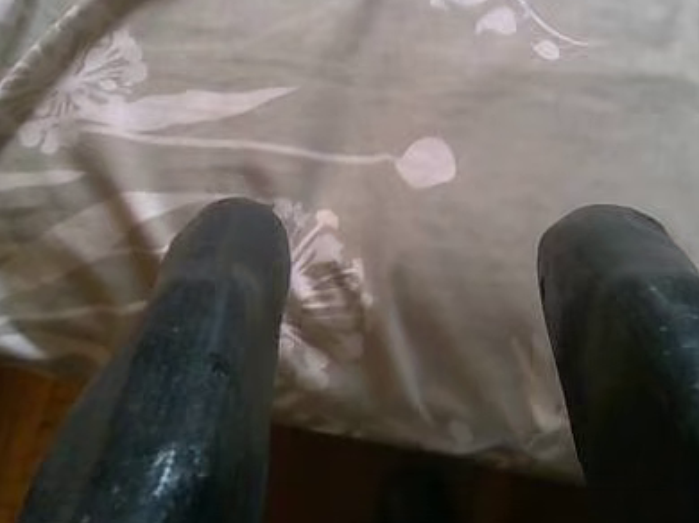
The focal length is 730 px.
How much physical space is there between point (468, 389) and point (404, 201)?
79mm

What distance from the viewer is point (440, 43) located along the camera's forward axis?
0.276 metres

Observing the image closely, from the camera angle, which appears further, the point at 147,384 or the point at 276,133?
the point at 276,133

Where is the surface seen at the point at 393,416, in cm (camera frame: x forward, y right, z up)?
(29.7, 1.8, -6.3)

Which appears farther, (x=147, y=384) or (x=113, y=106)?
(x=113, y=106)

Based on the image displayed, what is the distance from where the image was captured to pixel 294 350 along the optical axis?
11.23 inches

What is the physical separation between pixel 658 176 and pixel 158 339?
24.8cm

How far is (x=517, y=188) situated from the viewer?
269 millimetres

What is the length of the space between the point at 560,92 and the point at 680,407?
0.756ft

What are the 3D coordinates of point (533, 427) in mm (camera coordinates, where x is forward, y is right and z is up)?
(292, 74, -66)

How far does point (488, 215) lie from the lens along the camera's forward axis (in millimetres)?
268

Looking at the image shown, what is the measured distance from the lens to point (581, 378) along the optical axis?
89mm

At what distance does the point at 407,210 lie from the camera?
270 mm

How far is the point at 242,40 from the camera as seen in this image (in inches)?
10.80

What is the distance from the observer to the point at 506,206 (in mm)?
269

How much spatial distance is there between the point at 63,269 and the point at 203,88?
0.291 ft

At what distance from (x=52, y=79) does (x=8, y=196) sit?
4.8cm

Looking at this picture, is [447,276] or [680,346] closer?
[680,346]

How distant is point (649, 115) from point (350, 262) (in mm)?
130

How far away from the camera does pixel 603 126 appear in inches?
10.70

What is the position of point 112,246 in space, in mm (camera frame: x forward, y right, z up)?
(273, -90, 6)
